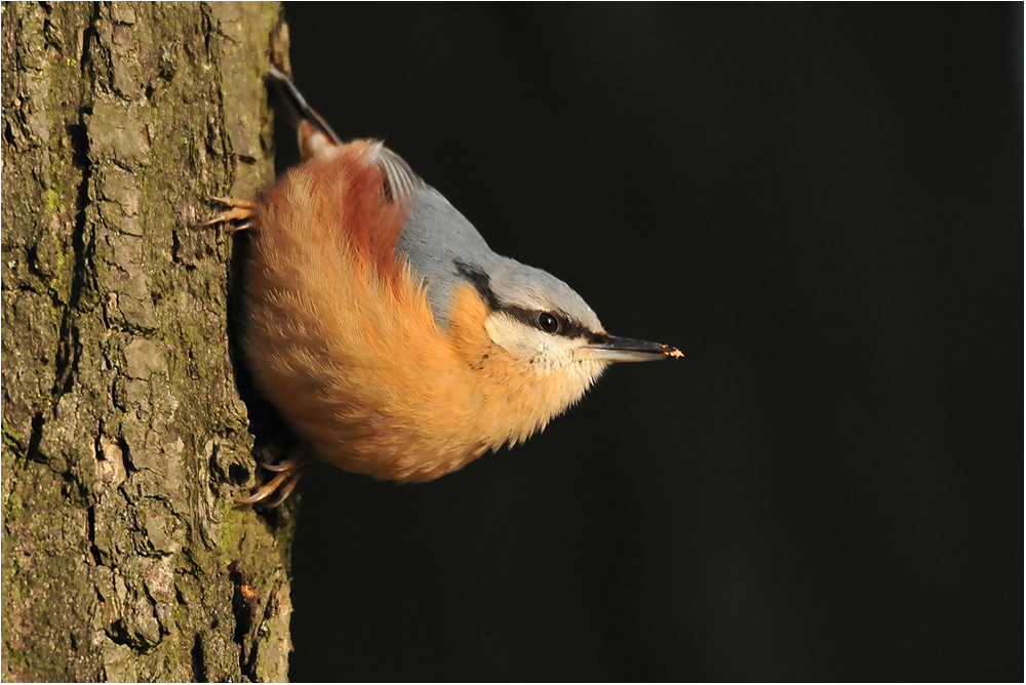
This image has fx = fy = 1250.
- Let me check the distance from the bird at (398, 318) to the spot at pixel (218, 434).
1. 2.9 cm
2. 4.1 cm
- 2
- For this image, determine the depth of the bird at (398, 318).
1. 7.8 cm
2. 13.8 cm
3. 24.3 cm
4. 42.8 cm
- 3
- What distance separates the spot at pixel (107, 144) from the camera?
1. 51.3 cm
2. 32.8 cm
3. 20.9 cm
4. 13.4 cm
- 3
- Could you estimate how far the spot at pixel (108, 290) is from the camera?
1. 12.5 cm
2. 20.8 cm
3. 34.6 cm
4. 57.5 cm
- 2
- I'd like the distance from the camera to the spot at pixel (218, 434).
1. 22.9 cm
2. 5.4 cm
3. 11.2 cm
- 1
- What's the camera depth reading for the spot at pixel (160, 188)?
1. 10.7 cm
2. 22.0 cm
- 2
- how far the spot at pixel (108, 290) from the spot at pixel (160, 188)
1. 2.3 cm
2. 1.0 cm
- 1
